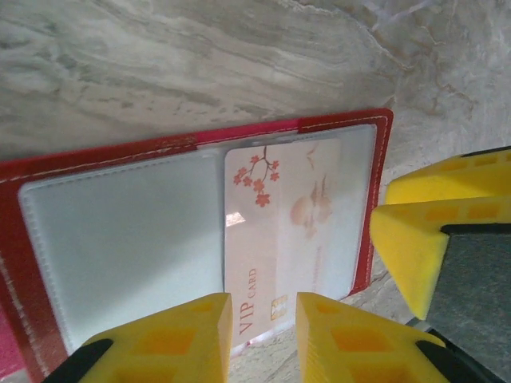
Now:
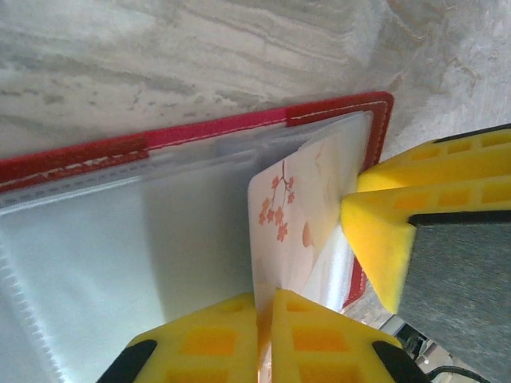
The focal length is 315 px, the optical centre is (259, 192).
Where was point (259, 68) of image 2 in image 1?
[268, 88]
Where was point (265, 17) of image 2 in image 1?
[273, 52]
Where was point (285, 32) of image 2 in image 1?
[289, 62]
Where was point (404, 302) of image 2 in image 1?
moved
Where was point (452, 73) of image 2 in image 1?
[446, 97]
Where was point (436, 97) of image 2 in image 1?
[431, 118]
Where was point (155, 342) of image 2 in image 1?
on the gripper
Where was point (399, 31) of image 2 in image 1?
[389, 62]
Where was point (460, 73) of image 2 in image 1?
[455, 97]
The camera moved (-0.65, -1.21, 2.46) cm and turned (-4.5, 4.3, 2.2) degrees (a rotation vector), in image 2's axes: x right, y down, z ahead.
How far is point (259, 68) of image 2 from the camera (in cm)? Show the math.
In image 1: (268, 88)
Lens distortion: small
Without the rotation = (268, 88) rotated by (4.5, -4.3, -2.2) degrees = (240, 60)
Parallax in x = 240 - 259 = -19 px
Pixels from centre = 240 - 259 = -19 px
Depth = (focal length * move right - pixels from centre * move ahead) / parallax = (315 * (-0.65) - (-19) * 2.46) / (-19) = (-204.75 - (-46.74)) / (-19) = -158.01 / (-19) = 8.3 cm
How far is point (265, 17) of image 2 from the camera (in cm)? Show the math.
In image 1: (273, 52)
Lens distortion: small
Without the rotation = (273, 52) rotated by (4.5, -4.3, -2.2) degrees = (243, 21)
Parallax in x = 243 - 265 = -22 px
Pixels from centre = 243 - 259 = -16 px
Depth = (focal length * move right - pixels from centre * move ahead) / parallax = (315 * (-0.65) - (-16) * 2.46) / (-22) = (-204.75 - (-39.36)) / (-22) = -165.39 / (-22) = 7.5 cm
